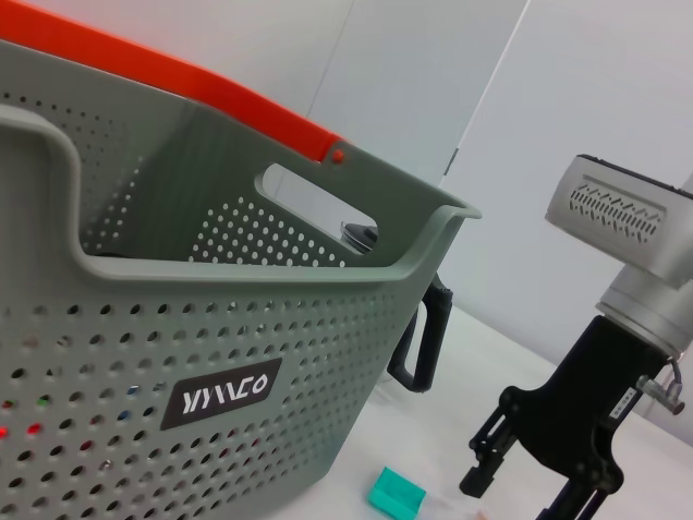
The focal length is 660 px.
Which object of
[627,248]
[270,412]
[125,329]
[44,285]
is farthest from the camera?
[627,248]

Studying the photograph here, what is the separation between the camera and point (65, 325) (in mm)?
188

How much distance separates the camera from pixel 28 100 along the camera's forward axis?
40.0 centimetres

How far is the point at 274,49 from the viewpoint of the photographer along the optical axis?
56.1 cm

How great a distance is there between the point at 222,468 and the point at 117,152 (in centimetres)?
26.2

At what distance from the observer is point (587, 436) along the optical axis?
37.9 cm

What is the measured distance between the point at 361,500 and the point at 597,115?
2.143 ft

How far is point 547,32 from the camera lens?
2.956 ft

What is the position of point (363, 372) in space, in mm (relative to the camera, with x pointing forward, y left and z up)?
(366, -9, -62)

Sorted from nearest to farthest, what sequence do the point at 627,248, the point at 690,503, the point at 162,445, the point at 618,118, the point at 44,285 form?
the point at 44,285, the point at 162,445, the point at 627,248, the point at 690,503, the point at 618,118

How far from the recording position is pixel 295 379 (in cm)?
30.1

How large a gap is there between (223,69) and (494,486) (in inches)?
15.25

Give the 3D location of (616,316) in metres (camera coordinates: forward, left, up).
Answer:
(0.379, -0.152, -0.032)

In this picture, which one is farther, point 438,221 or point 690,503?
point 690,503

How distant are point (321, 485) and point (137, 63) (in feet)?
0.98

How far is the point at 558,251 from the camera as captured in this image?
0.91m

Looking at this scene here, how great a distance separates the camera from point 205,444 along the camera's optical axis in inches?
10.46

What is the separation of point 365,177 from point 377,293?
5.33 inches

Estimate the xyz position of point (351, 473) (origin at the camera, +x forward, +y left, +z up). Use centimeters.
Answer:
(44.3, -0.3, -14.2)

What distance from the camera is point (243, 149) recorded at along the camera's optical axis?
0.49 metres

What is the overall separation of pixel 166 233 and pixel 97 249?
5.0 cm

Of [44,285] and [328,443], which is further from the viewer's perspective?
[328,443]

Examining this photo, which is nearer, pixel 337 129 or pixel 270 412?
pixel 270 412
